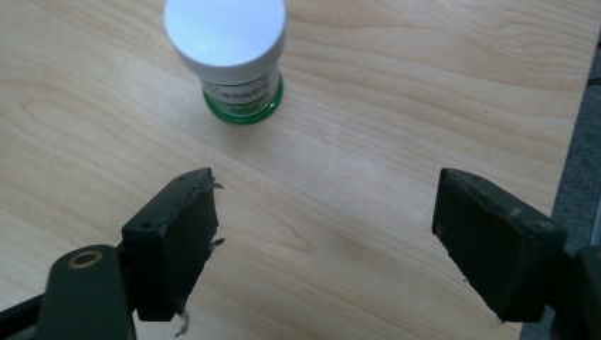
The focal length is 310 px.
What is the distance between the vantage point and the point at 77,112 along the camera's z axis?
14.5 centimetres

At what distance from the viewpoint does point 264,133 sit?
14.8cm

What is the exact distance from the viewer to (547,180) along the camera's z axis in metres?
0.15

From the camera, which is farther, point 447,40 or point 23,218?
point 447,40

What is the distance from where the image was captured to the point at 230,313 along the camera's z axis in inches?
5.11

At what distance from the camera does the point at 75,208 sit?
0.14 metres

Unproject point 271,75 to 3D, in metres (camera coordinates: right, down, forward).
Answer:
(-0.011, -0.037, 0.121)

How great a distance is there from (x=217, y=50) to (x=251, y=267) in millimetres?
89

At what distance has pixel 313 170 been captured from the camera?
0.476ft

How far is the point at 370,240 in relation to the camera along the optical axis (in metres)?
0.14

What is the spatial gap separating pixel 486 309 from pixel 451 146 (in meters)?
0.08

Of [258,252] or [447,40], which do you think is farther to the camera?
[447,40]

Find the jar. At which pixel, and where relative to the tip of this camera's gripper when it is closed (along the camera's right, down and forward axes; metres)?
[228,58], offset (-0.031, -0.042, -0.015)

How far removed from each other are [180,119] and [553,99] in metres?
0.19

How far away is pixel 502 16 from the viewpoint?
17.0 centimetres

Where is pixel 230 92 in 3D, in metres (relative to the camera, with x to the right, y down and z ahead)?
(-0.027, -0.030, 0.118)

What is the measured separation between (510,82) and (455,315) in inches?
4.76

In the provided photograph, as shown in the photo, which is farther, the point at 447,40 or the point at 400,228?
the point at 447,40
